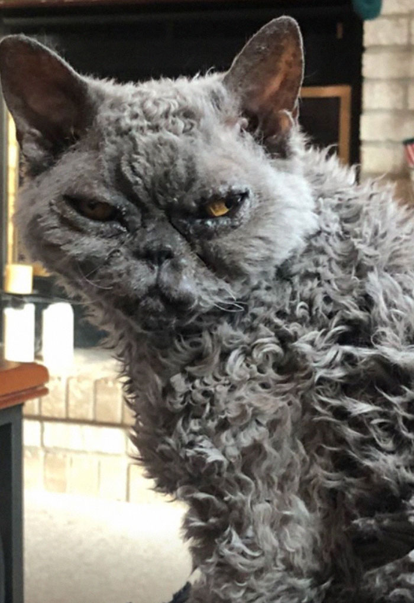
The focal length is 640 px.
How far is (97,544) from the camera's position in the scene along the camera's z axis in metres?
1.55

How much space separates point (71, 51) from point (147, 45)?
256 millimetres

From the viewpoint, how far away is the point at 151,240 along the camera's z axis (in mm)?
447

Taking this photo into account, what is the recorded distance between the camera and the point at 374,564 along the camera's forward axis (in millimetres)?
432

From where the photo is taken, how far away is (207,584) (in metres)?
0.48

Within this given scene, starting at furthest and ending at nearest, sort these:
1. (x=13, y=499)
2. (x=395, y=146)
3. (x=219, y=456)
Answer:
(x=395, y=146), (x=13, y=499), (x=219, y=456)

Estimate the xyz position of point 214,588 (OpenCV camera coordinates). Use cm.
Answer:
(1, 21, 46)

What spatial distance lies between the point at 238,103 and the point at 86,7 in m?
1.77

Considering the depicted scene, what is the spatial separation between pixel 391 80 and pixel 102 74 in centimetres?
87

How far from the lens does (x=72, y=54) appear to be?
6.72ft

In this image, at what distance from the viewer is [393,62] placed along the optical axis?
1.79m

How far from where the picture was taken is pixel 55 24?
6.73 ft

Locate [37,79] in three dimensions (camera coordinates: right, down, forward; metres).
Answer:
(-0.13, -0.17, 0.48)

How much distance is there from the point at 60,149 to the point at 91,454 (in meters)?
1.53

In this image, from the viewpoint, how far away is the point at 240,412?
445 millimetres

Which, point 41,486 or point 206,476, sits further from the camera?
point 41,486

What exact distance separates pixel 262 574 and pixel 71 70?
387 mm

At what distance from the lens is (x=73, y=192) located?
453 millimetres

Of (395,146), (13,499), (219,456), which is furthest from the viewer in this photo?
(395,146)

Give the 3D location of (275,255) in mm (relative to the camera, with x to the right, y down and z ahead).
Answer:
(49, -33, 455)

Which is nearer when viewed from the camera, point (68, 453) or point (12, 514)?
point (12, 514)

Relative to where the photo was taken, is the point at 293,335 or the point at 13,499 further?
the point at 13,499

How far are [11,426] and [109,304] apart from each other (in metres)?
0.58
